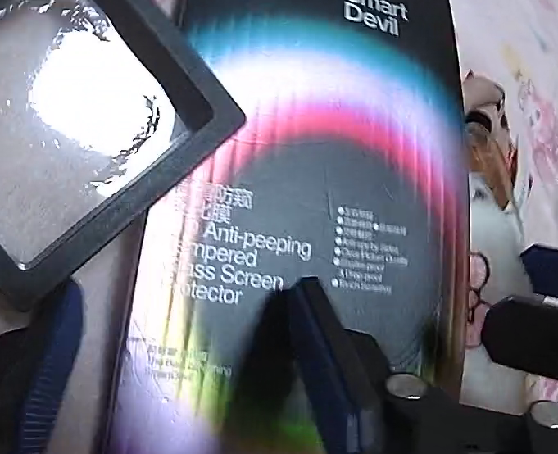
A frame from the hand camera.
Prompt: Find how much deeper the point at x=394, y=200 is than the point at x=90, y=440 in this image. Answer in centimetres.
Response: 4

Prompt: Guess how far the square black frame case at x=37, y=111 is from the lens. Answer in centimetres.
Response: 10

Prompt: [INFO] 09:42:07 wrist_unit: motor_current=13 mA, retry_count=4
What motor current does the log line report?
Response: The log line reports a motor current of 13 mA.

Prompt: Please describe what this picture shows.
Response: The picture shows a dark box for an anti-peeping tempered glass screen protector, decorated with a rainbow-coloured ring, with a dark-framed object at the upper left and dark gripper parts in the foreground.

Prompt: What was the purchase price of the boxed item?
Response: The purchase price cannot be determined from the photo.

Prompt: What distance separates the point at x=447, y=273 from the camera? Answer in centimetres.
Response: 15

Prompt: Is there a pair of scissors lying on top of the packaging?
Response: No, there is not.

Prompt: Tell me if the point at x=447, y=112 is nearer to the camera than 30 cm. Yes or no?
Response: Yes

